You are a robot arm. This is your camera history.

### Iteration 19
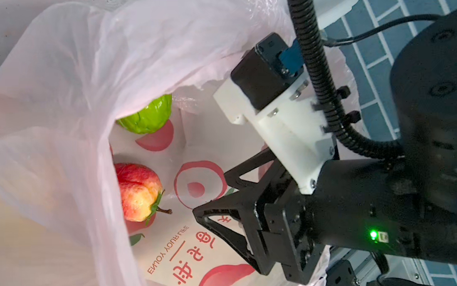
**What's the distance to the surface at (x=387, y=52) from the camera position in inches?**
24.3

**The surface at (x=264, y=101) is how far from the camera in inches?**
6.6

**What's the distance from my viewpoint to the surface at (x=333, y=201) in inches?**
7.3

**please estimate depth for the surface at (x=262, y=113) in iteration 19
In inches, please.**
6.6

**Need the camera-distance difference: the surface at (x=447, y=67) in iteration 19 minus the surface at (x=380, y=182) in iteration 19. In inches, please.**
-1.9


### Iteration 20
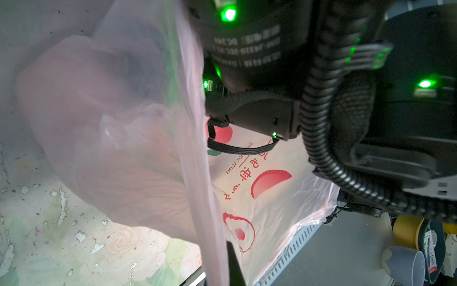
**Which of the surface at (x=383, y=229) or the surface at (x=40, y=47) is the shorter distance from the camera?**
surface at (x=40, y=47)

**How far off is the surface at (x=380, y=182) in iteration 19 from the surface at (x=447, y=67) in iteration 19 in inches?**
2.6

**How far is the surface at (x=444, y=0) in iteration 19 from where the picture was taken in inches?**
21.8

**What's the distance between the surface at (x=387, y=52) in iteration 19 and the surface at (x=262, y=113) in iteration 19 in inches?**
21.0

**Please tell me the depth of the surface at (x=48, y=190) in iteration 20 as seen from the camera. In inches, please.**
7.6

